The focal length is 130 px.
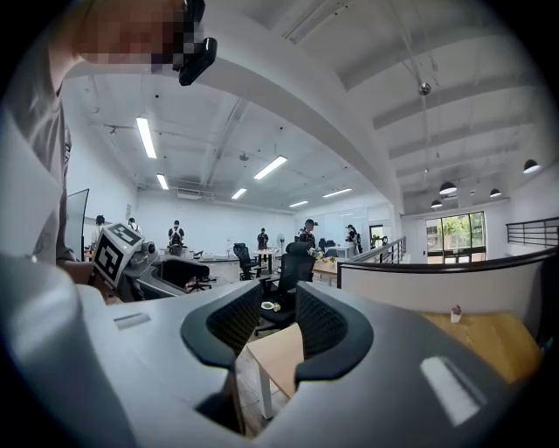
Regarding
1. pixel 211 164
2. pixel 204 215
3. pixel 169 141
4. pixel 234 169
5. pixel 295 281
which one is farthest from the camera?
pixel 204 215

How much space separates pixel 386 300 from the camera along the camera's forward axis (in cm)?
64.5

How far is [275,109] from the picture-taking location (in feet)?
2.711

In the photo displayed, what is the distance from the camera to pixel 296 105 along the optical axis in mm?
783

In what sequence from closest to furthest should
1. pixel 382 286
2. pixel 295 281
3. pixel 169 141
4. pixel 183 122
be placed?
pixel 382 286 → pixel 295 281 → pixel 183 122 → pixel 169 141

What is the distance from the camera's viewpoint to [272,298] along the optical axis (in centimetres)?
154.6

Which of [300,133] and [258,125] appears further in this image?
[300,133]

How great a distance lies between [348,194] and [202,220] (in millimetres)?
6526

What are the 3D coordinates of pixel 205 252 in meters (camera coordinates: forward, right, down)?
(5.065, -3.046, 1.407)

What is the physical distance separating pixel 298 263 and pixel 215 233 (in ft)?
15.721

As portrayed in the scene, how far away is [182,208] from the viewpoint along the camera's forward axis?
15.872ft

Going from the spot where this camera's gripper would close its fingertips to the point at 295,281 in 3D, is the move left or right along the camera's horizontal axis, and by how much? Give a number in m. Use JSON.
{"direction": "right", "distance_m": 0.222}

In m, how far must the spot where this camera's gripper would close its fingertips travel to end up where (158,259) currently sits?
0.254

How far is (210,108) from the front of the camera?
1.864 m

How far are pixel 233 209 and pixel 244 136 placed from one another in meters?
3.649

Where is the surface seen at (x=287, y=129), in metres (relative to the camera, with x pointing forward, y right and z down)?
(2.762, 0.228, -2.094)

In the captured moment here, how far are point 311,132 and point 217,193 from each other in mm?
5299

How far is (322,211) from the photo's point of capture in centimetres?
605.2

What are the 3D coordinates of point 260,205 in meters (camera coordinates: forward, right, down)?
(6.138, -0.818, -0.649)

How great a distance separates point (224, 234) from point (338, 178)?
18.141 feet

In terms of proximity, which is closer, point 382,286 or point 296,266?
point 382,286

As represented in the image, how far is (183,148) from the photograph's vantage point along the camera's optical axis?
9.270 ft

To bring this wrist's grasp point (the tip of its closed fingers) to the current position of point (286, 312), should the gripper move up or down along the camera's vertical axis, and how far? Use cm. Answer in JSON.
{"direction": "down", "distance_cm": 92.8}

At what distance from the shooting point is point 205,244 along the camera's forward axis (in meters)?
5.112

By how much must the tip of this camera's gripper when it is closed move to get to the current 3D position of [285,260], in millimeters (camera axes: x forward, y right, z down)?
(1691, 106, 525)

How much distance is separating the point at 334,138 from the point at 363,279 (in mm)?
1267

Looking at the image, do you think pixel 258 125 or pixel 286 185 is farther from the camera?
pixel 286 185
